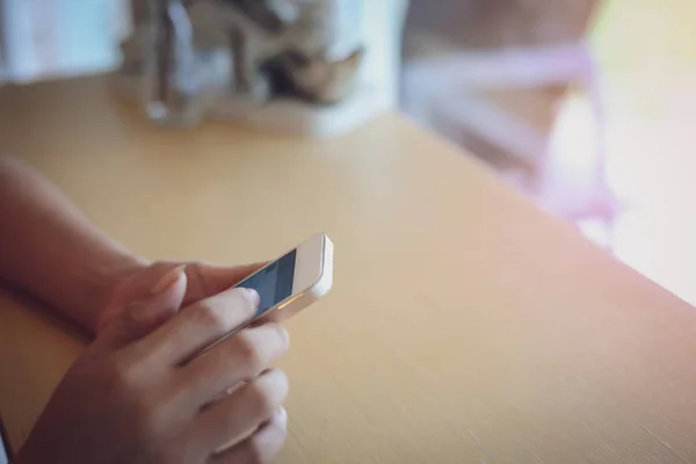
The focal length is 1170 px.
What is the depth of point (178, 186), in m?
0.835
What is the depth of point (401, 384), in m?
0.627
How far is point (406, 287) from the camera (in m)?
0.706
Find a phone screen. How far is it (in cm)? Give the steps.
Location: (273, 282)
Endpoints: (256, 316), (296, 249)
Size in pixels = sqrt((296 - 256)^2 + (316 - 249)^2) = 78 px
Real size ≈ 3.8 cm
Depth = focal length * real size / size in pixels = 1170 * 3.8 / 78 = 57.0 cm
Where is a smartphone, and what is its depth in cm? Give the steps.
Location: (290, 282)
Endpoints: (190, 360), (332, 247)
Size in pixels = sqrt((332 - 190)^2 + (360 - 247)^2) = 181 px
Real size ≈ 8.7 cm
Depth = focal length * real size / size in pixels = 1170 * 8.7 / 181 = 56.2 cm
